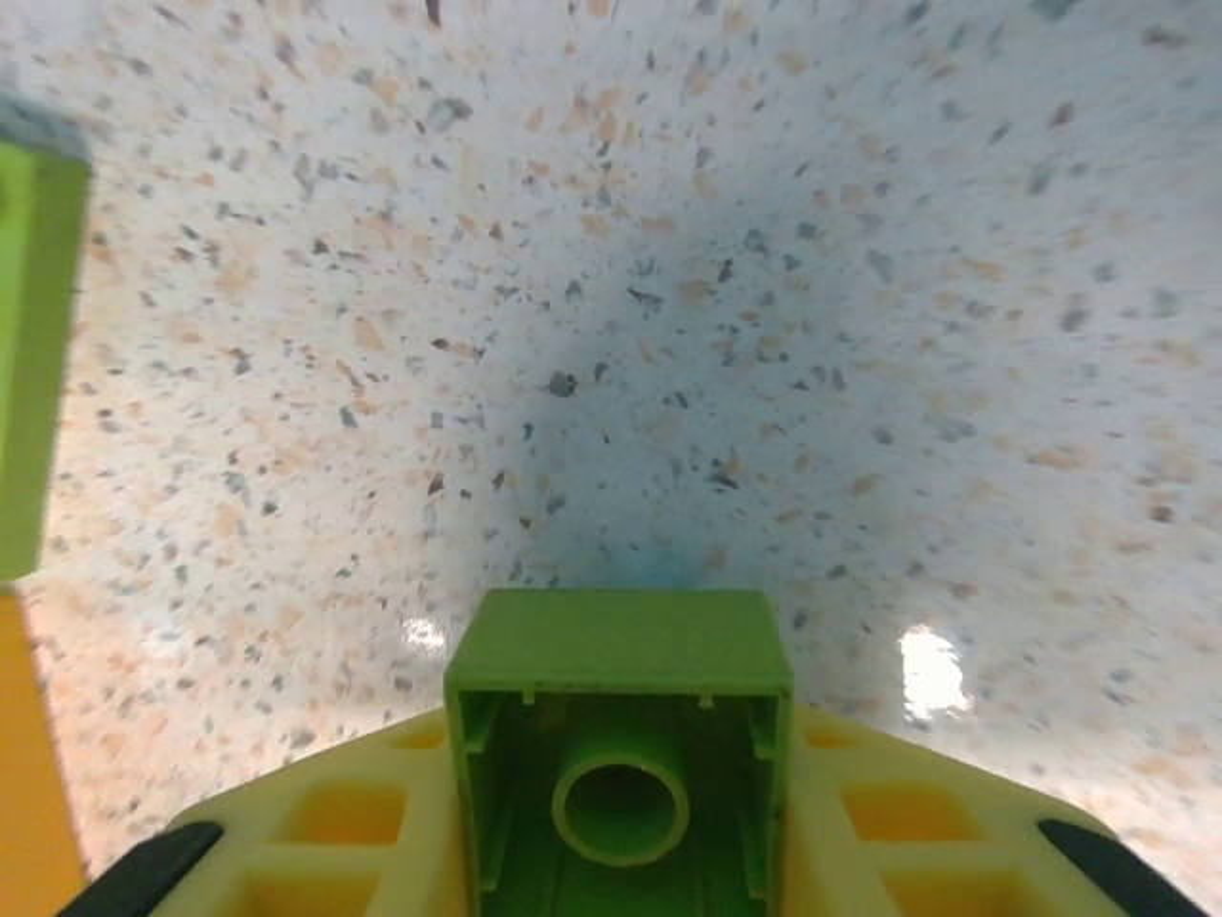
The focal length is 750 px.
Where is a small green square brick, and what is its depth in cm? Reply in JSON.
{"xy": [44, 186], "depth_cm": 9.5}
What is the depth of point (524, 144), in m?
0.09
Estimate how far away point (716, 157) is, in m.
0.09
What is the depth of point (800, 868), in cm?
6.9
